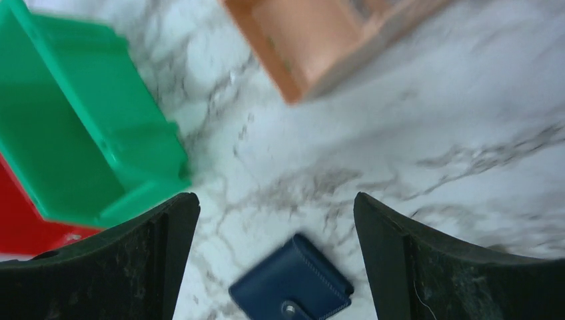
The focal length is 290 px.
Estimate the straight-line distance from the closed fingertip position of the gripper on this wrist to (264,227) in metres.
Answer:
0.132

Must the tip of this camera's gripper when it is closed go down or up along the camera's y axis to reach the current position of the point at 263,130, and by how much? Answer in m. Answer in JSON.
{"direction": "up", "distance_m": 0.045}

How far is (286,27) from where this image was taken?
21.0 cm

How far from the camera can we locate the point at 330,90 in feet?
0.712

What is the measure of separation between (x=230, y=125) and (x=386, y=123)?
0.130m

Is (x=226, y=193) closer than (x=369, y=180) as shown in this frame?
No

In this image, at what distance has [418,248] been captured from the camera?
0.077 metres

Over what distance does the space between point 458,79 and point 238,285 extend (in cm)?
25.8

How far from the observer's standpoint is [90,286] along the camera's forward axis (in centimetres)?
6.9

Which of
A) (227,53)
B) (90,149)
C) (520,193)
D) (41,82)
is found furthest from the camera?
(90,149)

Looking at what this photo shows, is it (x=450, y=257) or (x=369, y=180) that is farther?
(x=369, y=180)

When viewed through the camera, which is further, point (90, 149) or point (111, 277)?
point (90, 149)

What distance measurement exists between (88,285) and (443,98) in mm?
211

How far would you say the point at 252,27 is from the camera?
0.687ft

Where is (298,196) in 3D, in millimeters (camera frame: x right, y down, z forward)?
(12, 30, 252)

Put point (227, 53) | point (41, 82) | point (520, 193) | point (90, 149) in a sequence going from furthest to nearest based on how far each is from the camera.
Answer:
1. point (90, 149)
2. point (41, 82)
3. point (227, 53)
4. point (520, 193)

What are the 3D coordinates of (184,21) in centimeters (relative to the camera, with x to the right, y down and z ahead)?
(-8.4, -11.8, 24.2)

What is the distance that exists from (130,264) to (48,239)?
32.2 cm

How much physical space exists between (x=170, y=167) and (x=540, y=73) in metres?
0.275

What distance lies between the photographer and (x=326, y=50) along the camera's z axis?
0.671ft

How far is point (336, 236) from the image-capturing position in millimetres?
250

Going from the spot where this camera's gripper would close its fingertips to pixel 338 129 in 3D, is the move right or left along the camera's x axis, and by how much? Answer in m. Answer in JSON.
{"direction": "right", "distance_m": 0.047}

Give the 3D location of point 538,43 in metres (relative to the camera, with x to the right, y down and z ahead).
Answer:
(0.150, -0.070, 0.169)

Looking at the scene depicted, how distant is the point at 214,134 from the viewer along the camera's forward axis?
263mm

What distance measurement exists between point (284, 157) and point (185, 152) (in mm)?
102

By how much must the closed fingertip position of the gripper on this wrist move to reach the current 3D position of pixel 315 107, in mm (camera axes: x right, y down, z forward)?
(29, -61, 76)

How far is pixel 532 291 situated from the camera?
45 millimetres
